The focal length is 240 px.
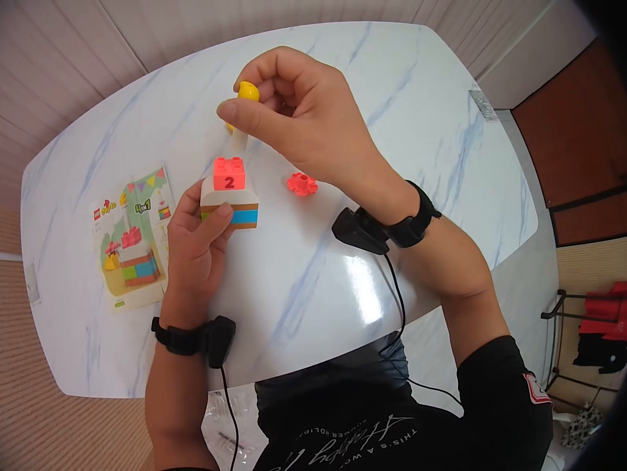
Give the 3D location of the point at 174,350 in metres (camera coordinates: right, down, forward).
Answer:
(-0.160, 0.138, 0.227)

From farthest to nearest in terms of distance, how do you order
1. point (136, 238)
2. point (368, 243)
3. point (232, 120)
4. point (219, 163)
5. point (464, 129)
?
point (464, 129) → point (136, 238) → point (368, 243) → point (219, 163) → point (232, 120)

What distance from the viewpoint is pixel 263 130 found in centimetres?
14.8

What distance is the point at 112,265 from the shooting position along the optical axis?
27.6cm

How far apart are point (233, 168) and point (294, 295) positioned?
0.179 meters

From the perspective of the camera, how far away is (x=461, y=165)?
1.196 ft

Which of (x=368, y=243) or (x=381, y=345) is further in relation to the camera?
(x=381, y=345)

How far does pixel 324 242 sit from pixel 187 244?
0.577 feet

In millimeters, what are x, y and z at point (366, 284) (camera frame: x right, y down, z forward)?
(74, 68, 326)

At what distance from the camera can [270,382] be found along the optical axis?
39.3 cm

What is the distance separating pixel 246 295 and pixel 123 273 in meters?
0.200

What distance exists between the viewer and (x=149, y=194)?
0.982 feet

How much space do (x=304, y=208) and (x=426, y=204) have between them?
17.0 cm

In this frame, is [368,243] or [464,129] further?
[464,129]

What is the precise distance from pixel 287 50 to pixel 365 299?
0.994ft

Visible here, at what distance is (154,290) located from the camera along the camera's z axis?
11.35 inches

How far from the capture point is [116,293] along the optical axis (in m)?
0.277

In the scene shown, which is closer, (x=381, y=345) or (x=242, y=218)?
(x=242, y=218)

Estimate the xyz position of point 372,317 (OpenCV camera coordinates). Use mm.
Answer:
(85, 115, 320)

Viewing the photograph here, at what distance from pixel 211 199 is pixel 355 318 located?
0.240 metres

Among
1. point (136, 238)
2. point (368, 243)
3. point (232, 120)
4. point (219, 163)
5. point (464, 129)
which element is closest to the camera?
point (232, 120)

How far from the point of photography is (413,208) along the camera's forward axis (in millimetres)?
191

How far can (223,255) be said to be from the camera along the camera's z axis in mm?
298
